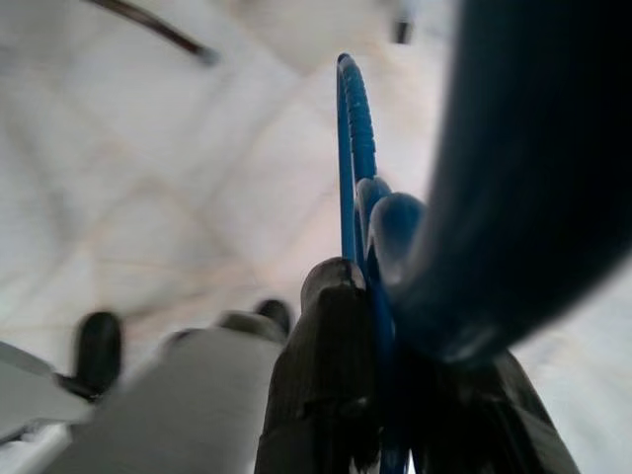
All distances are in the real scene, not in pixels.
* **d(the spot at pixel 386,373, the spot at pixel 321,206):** 0.595 meters
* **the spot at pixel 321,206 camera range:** 0.666 meters
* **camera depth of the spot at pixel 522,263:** 0.079 meters
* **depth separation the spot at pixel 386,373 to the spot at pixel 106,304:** 0.570 meters
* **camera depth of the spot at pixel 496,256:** 0.081 meters
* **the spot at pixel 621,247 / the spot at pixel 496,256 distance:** 0.024 meters
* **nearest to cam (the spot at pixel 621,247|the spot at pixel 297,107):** the spot at pixel 621,247
